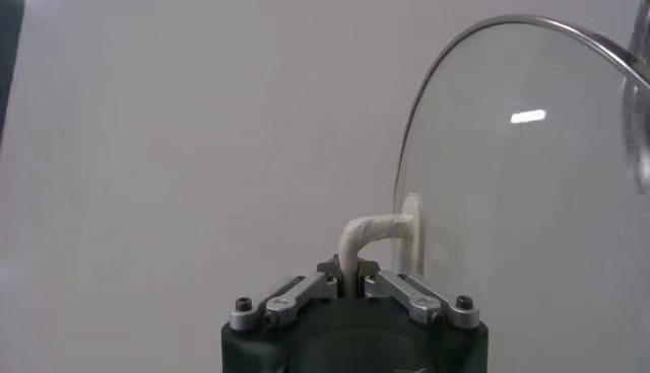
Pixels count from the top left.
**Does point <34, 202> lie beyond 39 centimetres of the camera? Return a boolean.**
True

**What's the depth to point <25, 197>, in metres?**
Approximately 0.659 metres.

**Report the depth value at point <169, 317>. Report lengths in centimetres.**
Somewhere near 58.9 centimetres.

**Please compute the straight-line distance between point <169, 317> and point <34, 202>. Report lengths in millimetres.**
Around 367 millimetres.

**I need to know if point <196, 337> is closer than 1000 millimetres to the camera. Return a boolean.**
True

